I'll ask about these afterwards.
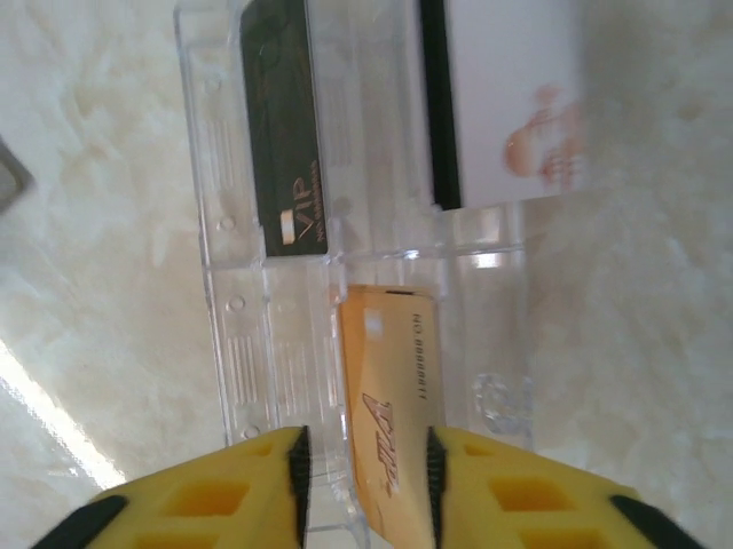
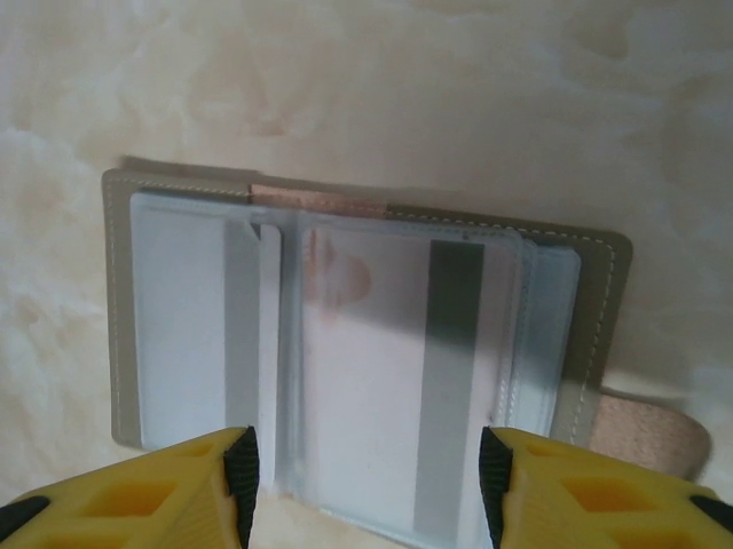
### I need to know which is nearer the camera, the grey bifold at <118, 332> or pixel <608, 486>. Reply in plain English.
Pixel <608, 486> sits closer.

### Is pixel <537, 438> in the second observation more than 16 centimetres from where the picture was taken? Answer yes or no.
No

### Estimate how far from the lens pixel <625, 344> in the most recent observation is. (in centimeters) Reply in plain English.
Somewhere near 10.7 centimetres.

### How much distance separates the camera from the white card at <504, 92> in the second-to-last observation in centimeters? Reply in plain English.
The depth is 11.5 centimetres.

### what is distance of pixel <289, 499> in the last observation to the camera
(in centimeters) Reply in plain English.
The camera is 15.8 centimetres from pixel <289, 499> in the last observation.

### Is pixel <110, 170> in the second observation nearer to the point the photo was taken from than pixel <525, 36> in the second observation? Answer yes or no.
No

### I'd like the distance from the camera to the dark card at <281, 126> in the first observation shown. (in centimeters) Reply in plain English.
Its depth is about 14.9 centimetres.

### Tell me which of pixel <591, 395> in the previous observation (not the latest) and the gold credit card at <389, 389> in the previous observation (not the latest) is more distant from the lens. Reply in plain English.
Pixel <591, 395> in the previous observation (not the latest).

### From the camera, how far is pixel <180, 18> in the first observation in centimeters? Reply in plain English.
Roughly 19.3 centimetres.

